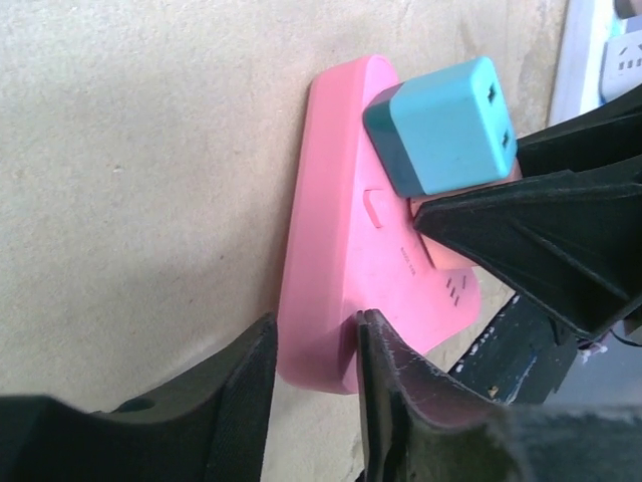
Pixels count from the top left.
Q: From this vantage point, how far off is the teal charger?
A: 14.8 cm.
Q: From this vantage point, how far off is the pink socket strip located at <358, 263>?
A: 15.5 cm.
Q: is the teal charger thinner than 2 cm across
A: No.
